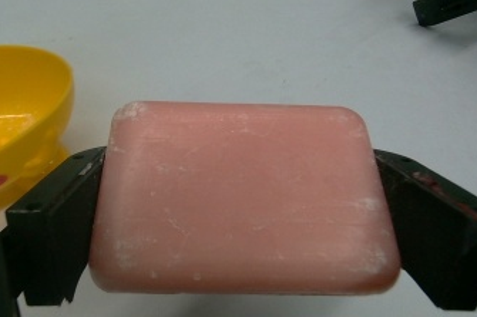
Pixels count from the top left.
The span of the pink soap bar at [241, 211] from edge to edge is 4.7 centimeters.
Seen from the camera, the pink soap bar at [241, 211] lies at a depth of 7.4 centimeters.
